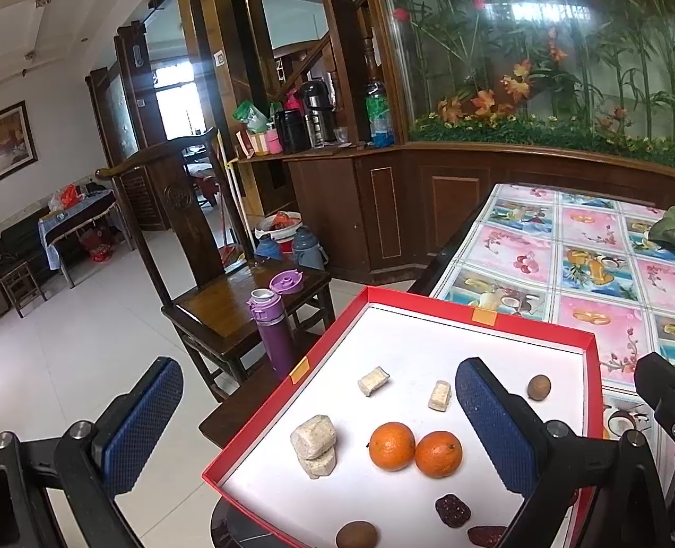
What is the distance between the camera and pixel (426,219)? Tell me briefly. Pixel (426,219) has a depth from the camera of 1.59 m.
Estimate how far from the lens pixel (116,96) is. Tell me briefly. Measured from the camera, pixel (116,96) is 3.05 m away.
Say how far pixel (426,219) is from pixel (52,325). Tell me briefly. The straight-line distance between pixel (426,219) and pixel (52,325) is 2.96 m.
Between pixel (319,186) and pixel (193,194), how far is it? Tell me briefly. The distance from pixel (193,194) to pixel (319,186) is 0.78 m.
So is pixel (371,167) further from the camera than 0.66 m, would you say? yes
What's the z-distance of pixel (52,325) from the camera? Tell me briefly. Judging by eye, pixel (52,325) is 1.95 m from the camera.
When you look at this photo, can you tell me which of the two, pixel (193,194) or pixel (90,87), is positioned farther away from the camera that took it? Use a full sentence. Measured from the camera, the farther of pixel (193,194) and pixel (90,87) is pixel (90,87).
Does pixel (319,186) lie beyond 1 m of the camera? yes
